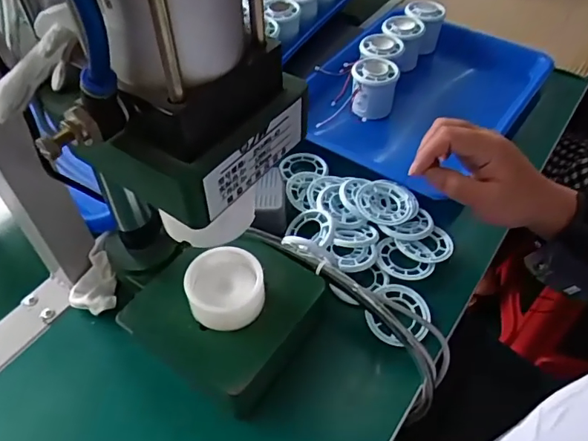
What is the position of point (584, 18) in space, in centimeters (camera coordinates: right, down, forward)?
(55.2, -38.4, 95.2)

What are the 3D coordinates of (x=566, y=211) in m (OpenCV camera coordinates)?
(0.229, -0.007, 0.423)

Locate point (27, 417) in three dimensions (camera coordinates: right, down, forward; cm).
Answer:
(-21.6, 16.0, 40.6)

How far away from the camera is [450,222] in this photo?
0.540 meters

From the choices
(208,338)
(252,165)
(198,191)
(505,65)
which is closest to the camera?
(198,191)

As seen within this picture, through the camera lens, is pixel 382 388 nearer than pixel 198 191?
No

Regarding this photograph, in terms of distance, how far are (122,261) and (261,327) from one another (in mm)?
143

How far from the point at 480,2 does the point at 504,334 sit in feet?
2.454

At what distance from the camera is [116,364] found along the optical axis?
427 mm

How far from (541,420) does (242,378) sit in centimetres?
20.2

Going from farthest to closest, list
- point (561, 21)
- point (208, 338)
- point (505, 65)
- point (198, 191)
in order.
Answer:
point (561, 21) > point (505, 65) > point (208, 338) > point (198, 191)

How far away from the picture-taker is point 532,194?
16.43 inches

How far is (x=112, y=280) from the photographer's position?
0.470m

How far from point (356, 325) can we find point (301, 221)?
121 mm

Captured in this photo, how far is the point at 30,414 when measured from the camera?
407 millimetres

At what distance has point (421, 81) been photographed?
72.8cm

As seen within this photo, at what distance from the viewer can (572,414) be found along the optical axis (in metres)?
0.291

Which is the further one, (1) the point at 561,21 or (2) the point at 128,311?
(1) the point at 561,21

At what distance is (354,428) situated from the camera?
44.9 cm

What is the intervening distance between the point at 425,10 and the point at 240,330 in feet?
1.889

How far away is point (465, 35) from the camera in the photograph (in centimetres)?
76.3

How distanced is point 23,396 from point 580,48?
106.7cm

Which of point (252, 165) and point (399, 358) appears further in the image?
point (399, 358)
